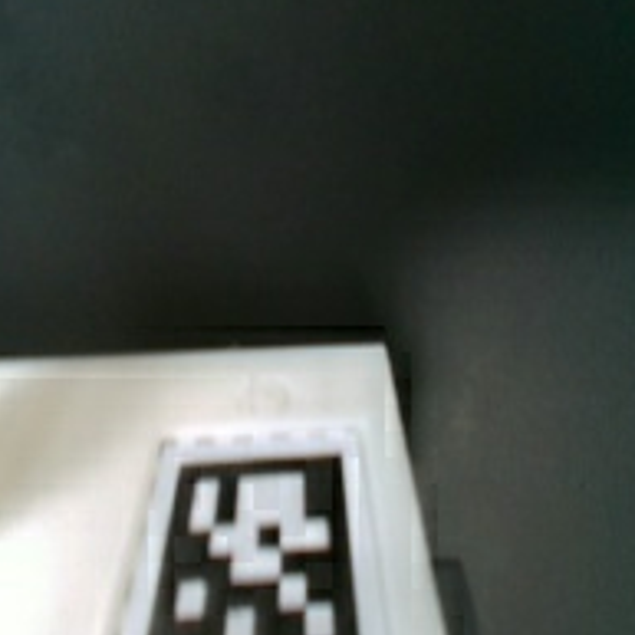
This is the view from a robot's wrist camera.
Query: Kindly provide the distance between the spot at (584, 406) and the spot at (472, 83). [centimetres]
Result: roughly 4.1 centimetres
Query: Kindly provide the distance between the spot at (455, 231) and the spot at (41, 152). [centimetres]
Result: roughly 6.6 centimetres
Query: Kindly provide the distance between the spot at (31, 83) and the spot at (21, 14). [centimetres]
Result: roughly 0.6 centimetres
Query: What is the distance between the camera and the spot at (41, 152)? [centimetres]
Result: roughly 8.0 centimetres
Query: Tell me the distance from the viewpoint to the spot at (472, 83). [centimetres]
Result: roughly 8.0 centimetres
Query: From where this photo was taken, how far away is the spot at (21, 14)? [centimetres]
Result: roughly 7.5 centimetres
